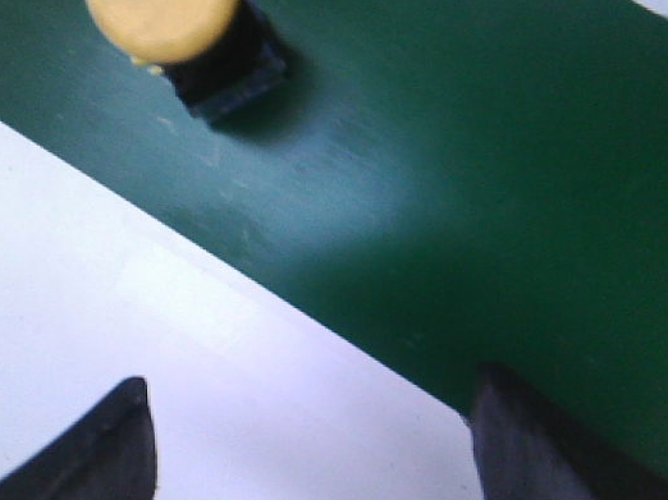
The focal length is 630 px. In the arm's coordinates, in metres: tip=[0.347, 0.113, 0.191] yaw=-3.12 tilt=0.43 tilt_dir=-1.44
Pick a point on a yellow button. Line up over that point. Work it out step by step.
Yellow button: pixel (164, 7)
Spot straight below the gripper: (338, 343)
Error right in the image ≈ -0.034 m
Error up in the image ≈ 0.089 m
Image right, in the arm's axes = (cos(yaw), sin(yaw)) = (cos(-3.12), sin(-3.12)) = (-1.000, -0.022)
Image up, in the arm's axes = (-sin(yaw), cos(yaw)) = (0.022, -1.000)
Move = error right * image right + error up * image up = -0.034 * (-1.000, -0.022) + 0.089 * (0.022, -1.000) = (0.036, -0.088) m
New position = tip + move = (0.347, 0.113) + (0.036, -0.088) = (0.383, 0.025) m
Distance to move = sqrt(0.036^2 + (-0.088)^2) = 0.095 m
Lined up already (within 0.02 m)? 0.095 >= 0.02, so no
